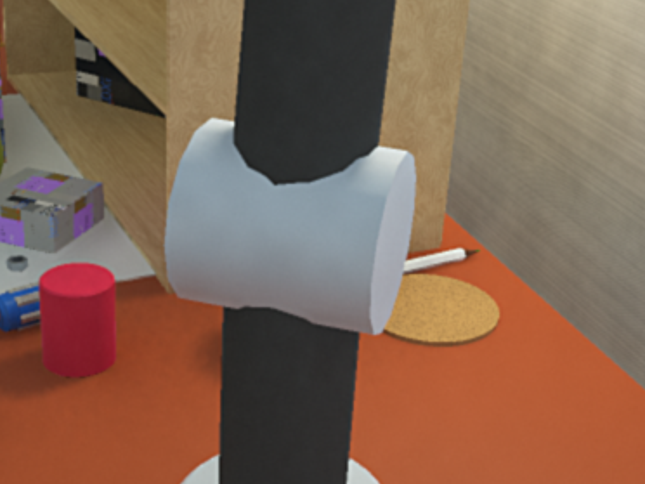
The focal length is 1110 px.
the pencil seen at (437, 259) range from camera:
893 millimetres
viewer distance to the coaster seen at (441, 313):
820 millimetres
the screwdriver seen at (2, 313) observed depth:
759 millimetres
